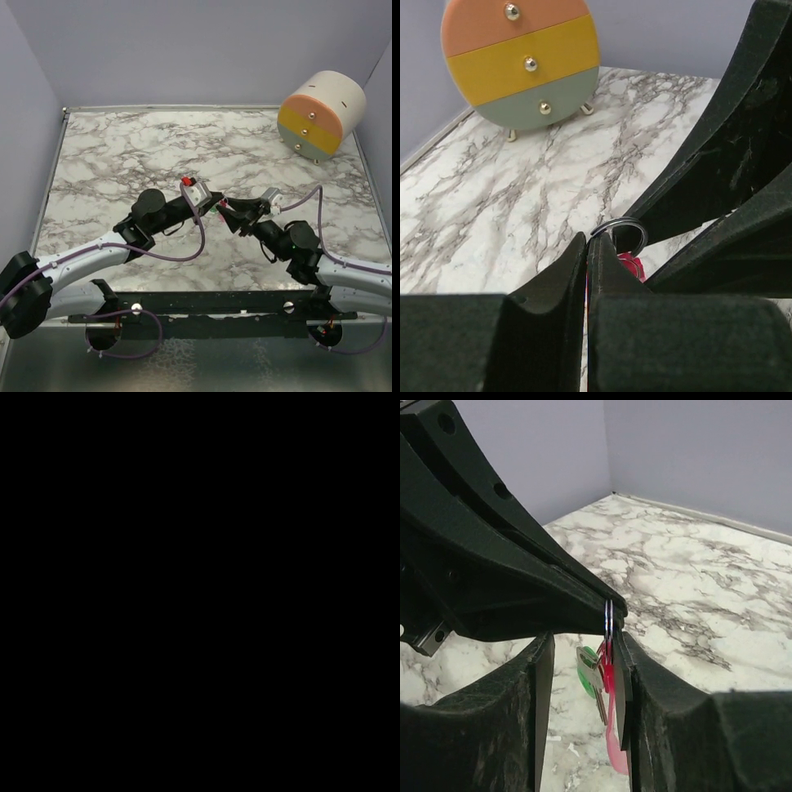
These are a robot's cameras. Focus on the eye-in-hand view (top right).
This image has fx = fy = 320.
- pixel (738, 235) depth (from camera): 11.0 cm
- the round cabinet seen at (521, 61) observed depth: 48.9 cm
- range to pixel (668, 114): 57.0 cm
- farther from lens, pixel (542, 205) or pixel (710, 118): Pixel (542, 205)
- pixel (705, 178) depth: 14.5 cm
